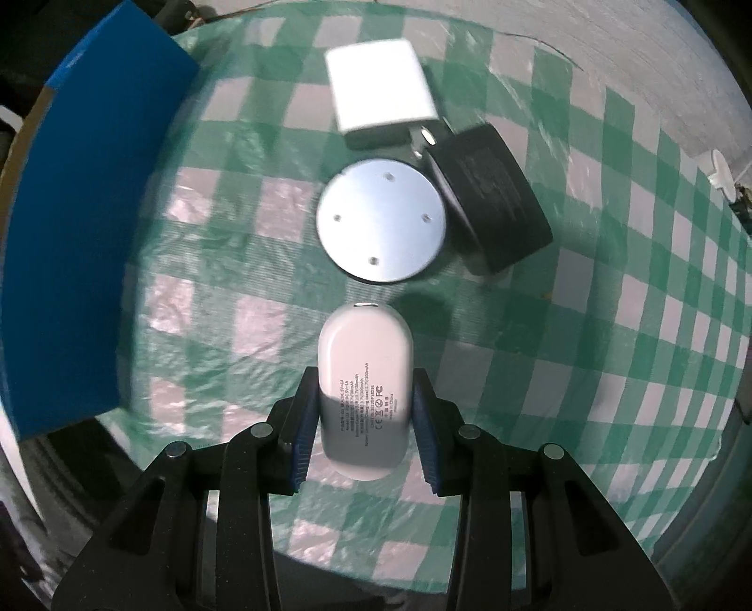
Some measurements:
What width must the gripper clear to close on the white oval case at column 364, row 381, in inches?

1.4 in

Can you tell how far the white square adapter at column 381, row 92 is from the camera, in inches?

4.7 in

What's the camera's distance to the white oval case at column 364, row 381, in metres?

0.103 m

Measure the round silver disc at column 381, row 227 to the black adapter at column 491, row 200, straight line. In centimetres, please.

5.0 cm

